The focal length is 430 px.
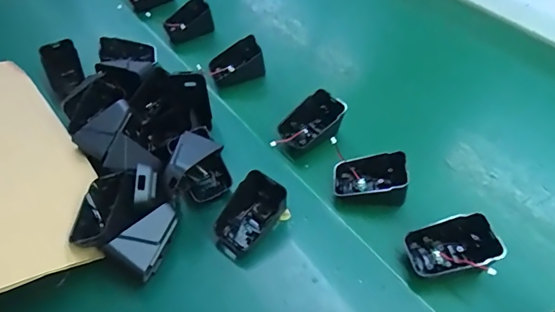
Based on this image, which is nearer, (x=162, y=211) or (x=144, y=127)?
(x=162, y=211)

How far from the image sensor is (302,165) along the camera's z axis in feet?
1.486

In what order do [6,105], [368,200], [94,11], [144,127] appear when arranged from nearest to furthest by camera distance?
[368,200], [144,127], [6,105], [94,11]

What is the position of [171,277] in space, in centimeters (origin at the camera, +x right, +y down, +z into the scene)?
(-9.6, 11.0, 38.4)

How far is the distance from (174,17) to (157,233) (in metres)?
0.360

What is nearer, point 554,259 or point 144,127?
point 554,259

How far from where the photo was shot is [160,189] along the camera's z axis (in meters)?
0.364

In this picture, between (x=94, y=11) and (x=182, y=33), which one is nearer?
(x=182, y=33)

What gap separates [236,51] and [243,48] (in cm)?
1.1

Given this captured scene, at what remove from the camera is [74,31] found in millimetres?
1392

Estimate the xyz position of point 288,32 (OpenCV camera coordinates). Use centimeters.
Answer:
(1.6, -17.7, 62.4)

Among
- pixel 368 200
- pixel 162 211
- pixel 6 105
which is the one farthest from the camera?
pixel 6 105

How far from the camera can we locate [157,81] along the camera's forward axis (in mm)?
484

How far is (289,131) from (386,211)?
0.129m

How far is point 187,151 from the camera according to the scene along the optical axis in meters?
0.373

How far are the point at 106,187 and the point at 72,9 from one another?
116.9cm

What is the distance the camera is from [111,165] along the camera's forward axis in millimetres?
417

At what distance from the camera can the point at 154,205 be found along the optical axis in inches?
14.32

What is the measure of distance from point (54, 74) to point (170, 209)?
299 mm

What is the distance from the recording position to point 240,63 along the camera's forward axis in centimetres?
53.2

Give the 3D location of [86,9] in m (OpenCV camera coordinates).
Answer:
(-0.603, -0.464, 1.332)

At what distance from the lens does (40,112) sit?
57.8 cm

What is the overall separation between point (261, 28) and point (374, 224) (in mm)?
341
